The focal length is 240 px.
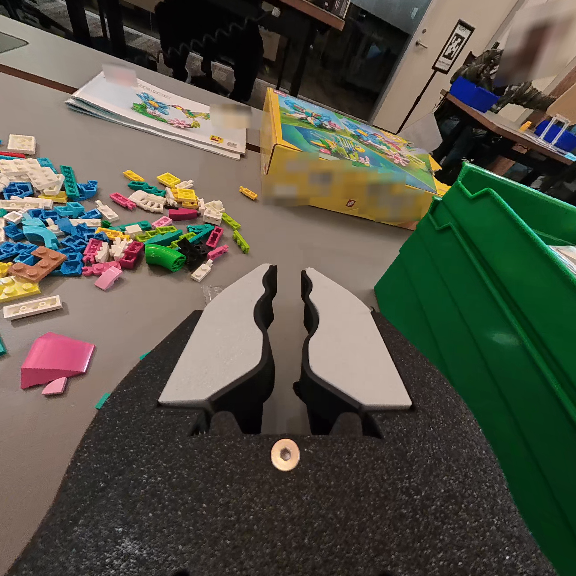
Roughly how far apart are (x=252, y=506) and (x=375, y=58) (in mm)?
4215

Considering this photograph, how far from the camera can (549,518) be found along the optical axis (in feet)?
0.313

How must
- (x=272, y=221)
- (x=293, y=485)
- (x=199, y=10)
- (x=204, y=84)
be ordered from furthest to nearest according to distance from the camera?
(x=204, y=84), (x=199, y=10), (x=272, y=221), (x=293, y=485)

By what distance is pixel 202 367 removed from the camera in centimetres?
7.1

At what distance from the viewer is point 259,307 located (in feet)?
0.314

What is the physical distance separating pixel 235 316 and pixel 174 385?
0.031m

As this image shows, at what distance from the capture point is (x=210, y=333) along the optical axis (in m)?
0.083

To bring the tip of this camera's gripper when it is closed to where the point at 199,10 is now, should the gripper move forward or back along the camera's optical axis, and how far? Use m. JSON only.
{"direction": "forward", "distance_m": 1.002}

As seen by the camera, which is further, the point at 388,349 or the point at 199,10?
the point at 199,10

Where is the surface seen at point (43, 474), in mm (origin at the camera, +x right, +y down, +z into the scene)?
(-110, 84, 108)

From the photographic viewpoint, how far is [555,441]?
97 millimetres

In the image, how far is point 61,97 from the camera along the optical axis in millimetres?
281

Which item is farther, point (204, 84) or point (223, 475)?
point (204, 84)

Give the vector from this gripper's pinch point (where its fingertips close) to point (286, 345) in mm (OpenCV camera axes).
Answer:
(-2, 54, 43)

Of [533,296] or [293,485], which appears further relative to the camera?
[533,296]

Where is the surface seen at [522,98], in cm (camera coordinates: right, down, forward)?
(180.4, -146.2, 186.2)

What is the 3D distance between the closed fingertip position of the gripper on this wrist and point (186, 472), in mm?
109

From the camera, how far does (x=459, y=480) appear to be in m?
0.049

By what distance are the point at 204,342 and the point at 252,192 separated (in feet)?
0.787

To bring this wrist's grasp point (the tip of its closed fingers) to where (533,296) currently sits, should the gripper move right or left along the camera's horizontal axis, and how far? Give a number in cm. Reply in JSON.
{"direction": "right", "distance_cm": 11.6}

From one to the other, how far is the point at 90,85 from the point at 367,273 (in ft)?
1.310

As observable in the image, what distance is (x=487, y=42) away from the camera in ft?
9.432

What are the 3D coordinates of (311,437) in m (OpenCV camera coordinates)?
(0.005, 0.032, 0.052)

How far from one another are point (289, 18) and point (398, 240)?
56.26 inches

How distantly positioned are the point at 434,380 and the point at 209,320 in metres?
0.075

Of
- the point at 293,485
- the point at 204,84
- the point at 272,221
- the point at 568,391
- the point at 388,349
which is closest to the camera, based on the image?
the point at 293,485

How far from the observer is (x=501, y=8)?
2.662 meters
